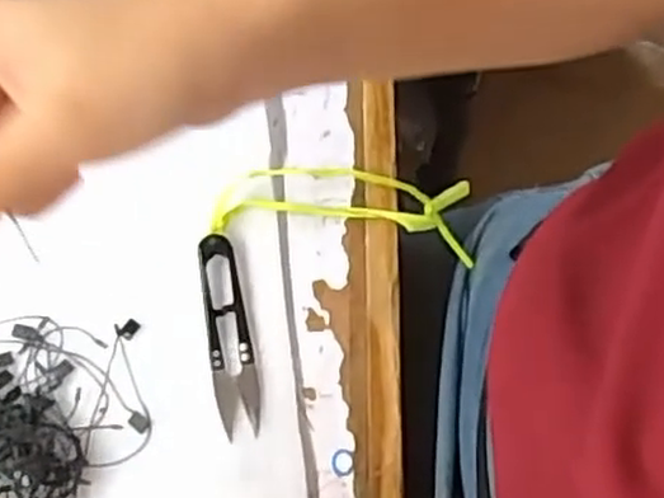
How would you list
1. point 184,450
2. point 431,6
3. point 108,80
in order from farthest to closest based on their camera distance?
point 184,450, point 431,6, point 108,80

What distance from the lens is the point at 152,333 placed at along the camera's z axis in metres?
0.454

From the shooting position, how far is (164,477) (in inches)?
16.92

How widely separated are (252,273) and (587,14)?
0.212 m

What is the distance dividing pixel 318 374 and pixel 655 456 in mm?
187

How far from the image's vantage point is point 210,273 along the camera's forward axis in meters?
0.460

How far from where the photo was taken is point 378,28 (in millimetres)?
299

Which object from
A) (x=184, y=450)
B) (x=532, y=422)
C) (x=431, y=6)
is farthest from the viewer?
(x=184, y=450)

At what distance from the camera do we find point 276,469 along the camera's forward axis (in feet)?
1.413

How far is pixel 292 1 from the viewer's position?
26.2 centimetres

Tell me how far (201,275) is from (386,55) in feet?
0.620

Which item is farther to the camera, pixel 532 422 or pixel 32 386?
pixel 32 386

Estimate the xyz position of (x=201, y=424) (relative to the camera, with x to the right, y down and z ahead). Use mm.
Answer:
(-65, 87, 437)

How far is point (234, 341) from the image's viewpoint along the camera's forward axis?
0.448 metres

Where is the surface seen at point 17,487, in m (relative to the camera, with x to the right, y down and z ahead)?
(-0.151, 0.114, 0.422)

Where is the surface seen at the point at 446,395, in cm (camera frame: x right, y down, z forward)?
(6.2, 7.9, 47.4)

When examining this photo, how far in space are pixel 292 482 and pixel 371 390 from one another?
0.060m

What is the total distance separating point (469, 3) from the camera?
0.322 meters

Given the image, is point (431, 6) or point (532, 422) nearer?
point (431, 6)

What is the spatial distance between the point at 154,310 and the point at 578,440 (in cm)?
22.9

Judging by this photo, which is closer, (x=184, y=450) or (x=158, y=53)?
(x=158, y=53)

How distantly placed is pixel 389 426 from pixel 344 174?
0.133 metres

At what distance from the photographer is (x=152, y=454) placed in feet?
1.425
